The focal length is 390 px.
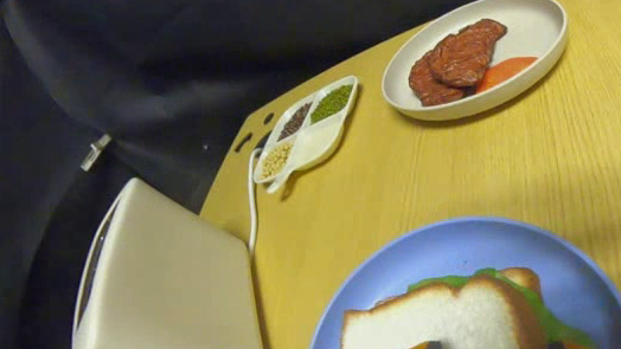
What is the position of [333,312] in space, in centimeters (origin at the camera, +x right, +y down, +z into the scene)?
(0.8, 9.4, 22.3)

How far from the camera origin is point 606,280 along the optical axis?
12.6cm

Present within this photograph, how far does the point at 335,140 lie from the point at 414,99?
93 mm

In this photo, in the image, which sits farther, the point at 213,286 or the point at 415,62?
the point at 415,62

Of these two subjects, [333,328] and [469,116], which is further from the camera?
[469,116]

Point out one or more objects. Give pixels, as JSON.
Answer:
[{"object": "greens", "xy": [545, 314]}]

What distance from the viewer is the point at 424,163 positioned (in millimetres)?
303

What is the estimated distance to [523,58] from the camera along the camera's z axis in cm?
28.8

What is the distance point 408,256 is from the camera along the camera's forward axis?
8.74 inches

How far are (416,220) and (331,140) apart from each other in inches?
6.95

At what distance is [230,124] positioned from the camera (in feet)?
2.84

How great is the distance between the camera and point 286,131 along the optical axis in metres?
0.52

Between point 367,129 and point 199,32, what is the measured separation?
0.47 metres

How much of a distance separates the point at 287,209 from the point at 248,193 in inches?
4.54

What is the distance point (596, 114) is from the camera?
21.3 cm

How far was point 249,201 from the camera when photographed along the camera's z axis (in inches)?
18.67

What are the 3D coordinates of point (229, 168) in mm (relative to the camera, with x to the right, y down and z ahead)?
(-134, -12, 622)
